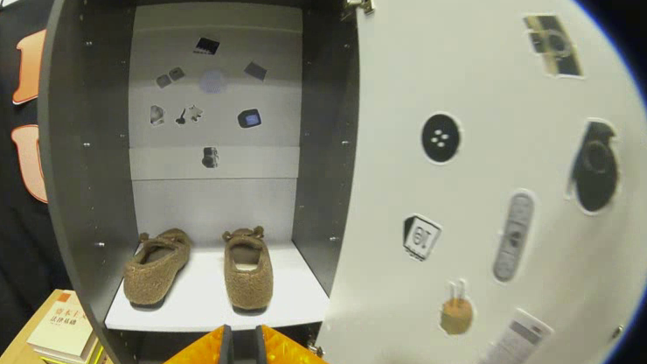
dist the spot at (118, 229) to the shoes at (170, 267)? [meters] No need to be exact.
0.13

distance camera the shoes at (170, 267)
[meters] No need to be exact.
0.37

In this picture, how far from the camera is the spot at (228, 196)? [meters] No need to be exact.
0.57

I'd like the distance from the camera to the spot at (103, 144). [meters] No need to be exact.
0.34

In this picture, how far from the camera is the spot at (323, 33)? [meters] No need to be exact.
0.43

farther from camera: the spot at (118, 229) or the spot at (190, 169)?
spot at (190, 169)

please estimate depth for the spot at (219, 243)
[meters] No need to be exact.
0.59

